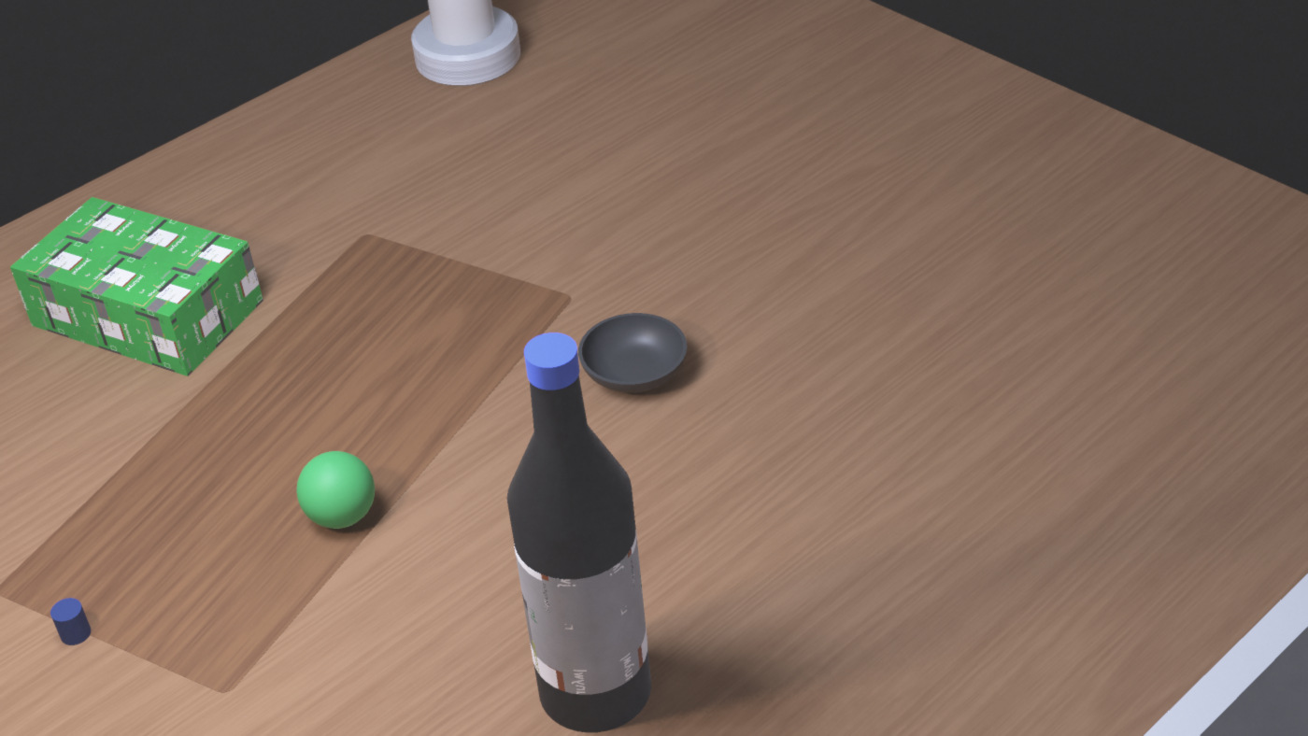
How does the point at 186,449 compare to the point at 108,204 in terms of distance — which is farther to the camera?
the point at 108,204

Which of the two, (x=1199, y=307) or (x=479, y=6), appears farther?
(x=479, y=6)

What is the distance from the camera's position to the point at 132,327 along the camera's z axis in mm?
1505

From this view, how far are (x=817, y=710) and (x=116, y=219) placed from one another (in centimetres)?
75.1

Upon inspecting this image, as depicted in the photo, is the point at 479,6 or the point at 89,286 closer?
the point at 89,286

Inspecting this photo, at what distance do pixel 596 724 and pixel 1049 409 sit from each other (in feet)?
1.468

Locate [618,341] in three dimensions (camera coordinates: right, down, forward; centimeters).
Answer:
(-2.9, -2.2, 150.0)

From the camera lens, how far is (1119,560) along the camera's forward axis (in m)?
1.302

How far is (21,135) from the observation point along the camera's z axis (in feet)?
10.305

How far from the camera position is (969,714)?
1211mm

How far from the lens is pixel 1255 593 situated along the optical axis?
4.174 feet

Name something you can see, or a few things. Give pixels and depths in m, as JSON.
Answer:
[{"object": "ball", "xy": [335, 489], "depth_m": 1.335}, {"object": "cylinder", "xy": [70, 621], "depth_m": 1.288}]

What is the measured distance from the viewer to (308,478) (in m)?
1.342

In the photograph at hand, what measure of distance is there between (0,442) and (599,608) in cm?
59.1

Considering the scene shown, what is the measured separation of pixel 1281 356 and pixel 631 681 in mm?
602

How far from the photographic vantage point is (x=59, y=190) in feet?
9.887

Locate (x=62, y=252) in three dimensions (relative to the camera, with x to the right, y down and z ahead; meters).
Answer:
(-0.492, -0.096, 1.542)

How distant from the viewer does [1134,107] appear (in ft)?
9.835
